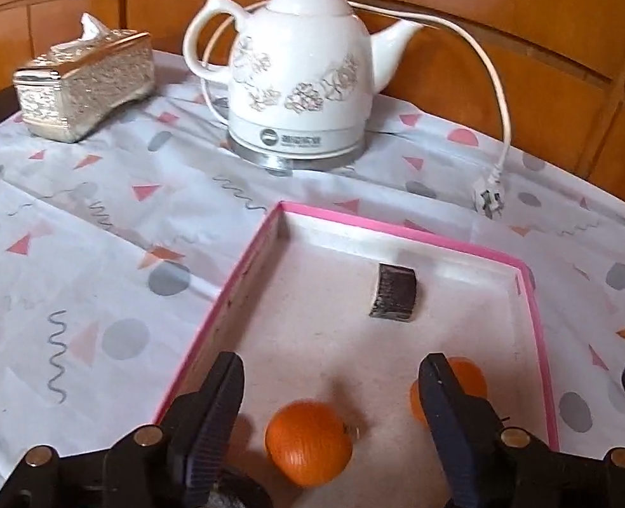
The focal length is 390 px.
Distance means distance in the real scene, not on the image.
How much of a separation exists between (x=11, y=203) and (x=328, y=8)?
355 millimetres

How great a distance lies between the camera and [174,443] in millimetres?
74

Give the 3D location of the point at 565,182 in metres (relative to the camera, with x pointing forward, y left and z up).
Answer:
(0.396, -0.306, 0.088)

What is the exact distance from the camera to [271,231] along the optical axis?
27.2 centimetres

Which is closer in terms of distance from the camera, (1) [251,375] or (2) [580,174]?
(1) [251,375]

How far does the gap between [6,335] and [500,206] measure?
451 millimetres

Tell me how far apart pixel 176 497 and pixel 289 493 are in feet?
0.376

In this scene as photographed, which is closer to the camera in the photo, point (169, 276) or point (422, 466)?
point (422, 466)

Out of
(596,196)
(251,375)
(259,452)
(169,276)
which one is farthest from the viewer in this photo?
(596,196)

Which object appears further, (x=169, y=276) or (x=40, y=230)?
(x=40, y=230)

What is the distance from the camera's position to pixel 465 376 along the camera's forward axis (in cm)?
17.4

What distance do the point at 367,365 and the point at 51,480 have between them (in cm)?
18.2

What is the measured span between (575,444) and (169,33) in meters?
0.722

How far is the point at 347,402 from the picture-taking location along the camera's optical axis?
0.649 feet

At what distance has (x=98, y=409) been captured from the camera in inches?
7.01

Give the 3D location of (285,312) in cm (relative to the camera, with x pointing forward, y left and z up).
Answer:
(24.0, 1.7, -3.6)

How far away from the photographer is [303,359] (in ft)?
0.709

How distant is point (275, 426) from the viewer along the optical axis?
14.4 centimetres

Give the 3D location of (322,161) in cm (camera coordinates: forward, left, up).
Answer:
(37.7, -1.0, 9.1)

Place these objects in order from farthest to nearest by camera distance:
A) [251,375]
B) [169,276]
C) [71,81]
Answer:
[71,81] > [169,276] > [251,375]

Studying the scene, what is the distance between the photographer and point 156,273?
0.256 m

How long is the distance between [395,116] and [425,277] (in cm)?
24.8

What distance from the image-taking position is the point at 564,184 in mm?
397
